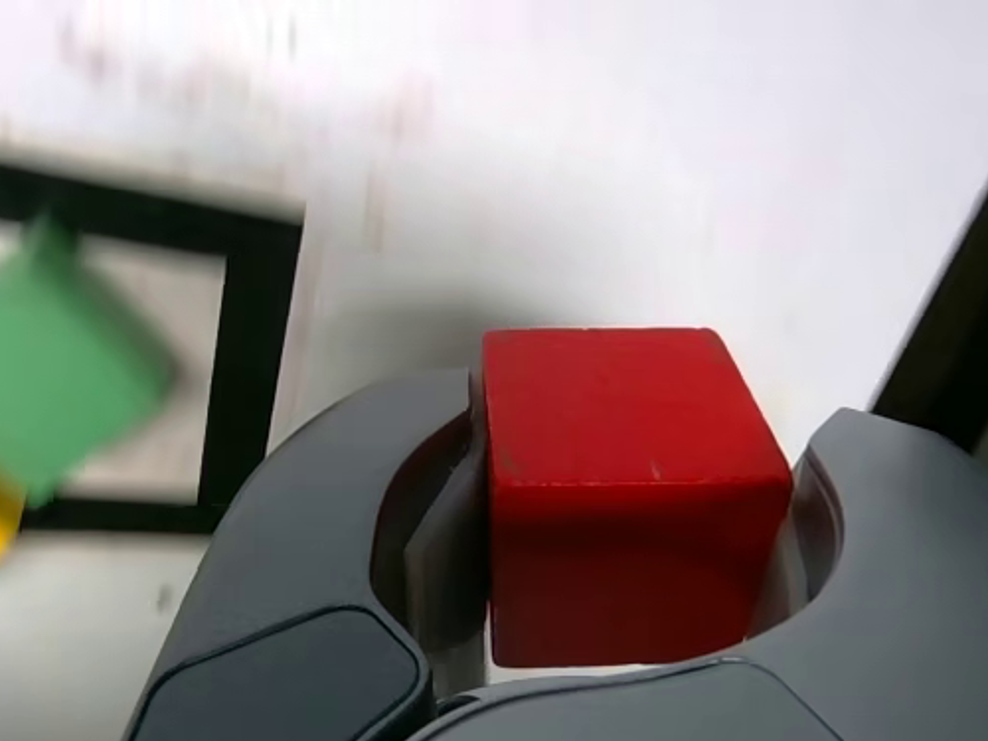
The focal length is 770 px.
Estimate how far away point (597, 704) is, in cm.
6.2
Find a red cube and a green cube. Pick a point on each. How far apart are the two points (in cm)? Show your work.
Red cube: pixel (637, 463), depth: about 9.8 cm
Green cube: pixel (32, 366), depth: about 17.8 cm
Gap in the image plane: about 12.4 cm
Depth gap = 17.8 - 9.8 = 8.0 cm
Distance = sqrt(gap in the image plane^2 + depth gap^2) = sqrt(12.4^2 + 8.0^2) = 14.8 cm
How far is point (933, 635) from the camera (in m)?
0.065
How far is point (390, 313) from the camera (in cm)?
22.9
